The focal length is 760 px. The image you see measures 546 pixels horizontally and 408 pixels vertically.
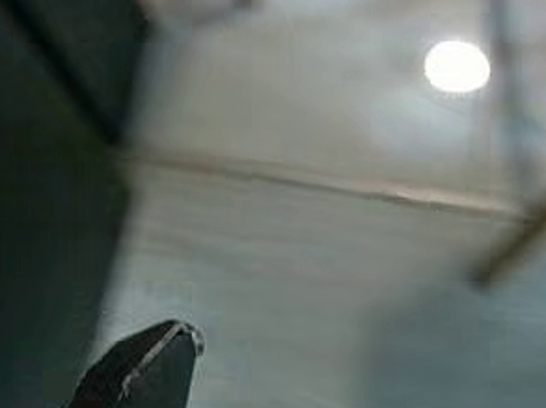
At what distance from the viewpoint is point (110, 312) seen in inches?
32.32

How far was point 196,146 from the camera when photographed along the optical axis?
0.872m

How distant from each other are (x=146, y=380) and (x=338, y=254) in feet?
2.320

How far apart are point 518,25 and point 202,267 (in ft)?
1.537

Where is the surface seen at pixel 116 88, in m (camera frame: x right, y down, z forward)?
(-0.163, -0.122, 0.847)

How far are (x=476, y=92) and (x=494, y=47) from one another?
6.6 centimetres

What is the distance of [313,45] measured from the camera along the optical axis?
897mm

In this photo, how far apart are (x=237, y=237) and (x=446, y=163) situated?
240 mm

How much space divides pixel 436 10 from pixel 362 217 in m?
0.285

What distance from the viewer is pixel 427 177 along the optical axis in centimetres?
82.1

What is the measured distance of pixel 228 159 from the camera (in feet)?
2.810

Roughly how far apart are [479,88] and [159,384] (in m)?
0.821

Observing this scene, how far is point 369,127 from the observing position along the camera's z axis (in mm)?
849

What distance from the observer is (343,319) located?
2.550 feet

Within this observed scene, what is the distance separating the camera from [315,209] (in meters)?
0.813

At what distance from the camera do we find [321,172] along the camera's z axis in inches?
32.92

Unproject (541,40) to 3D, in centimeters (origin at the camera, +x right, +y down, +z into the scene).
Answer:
(31.6, -19.5, 87.7)

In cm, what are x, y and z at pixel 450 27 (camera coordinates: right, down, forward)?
(21.0, -21.0, 89.7)
